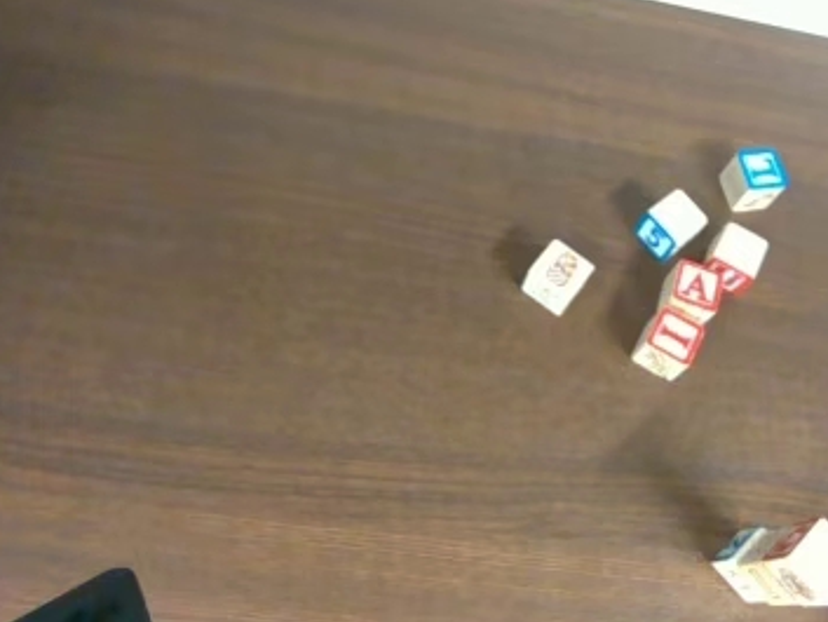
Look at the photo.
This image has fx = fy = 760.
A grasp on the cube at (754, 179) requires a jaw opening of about 45 millimetres.
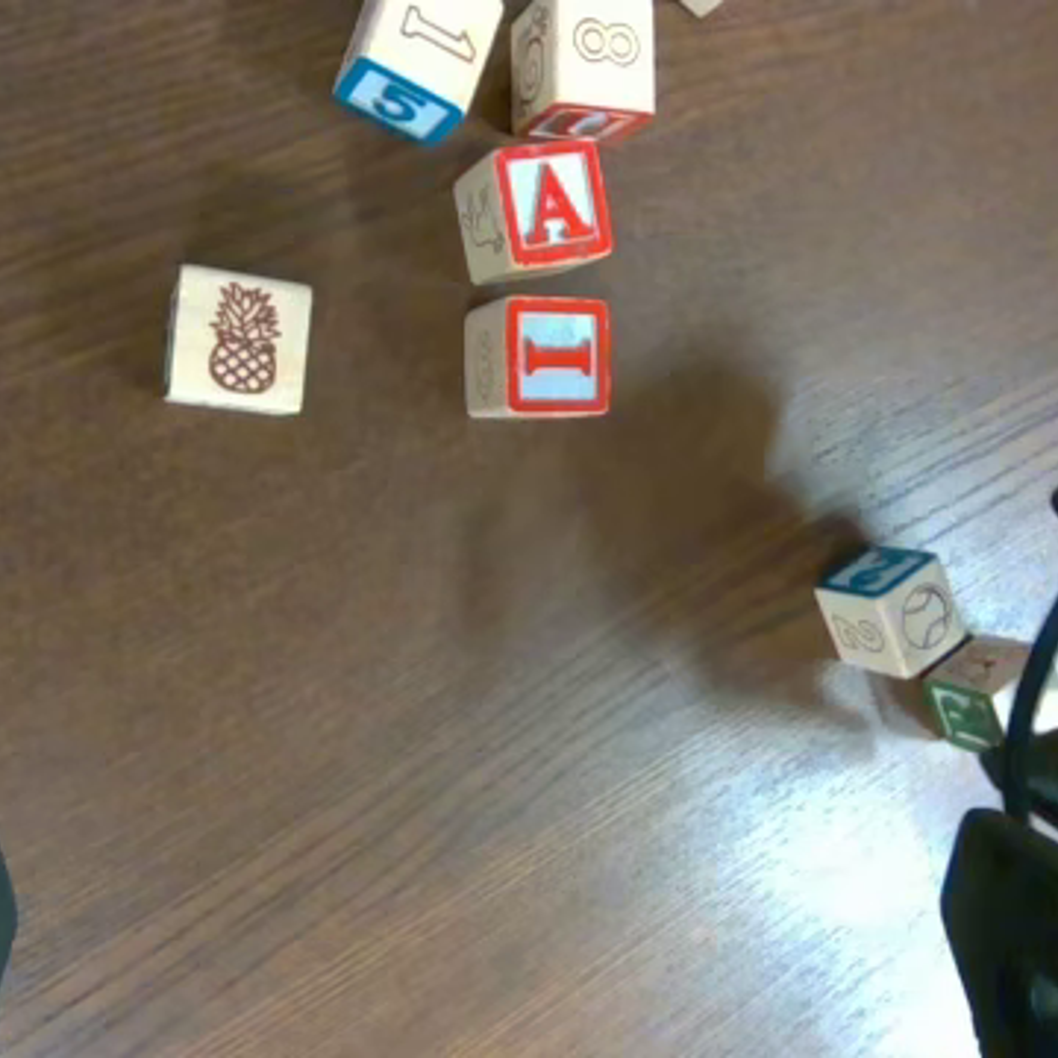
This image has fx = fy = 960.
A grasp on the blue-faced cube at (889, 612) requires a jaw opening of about 39 millimetres.
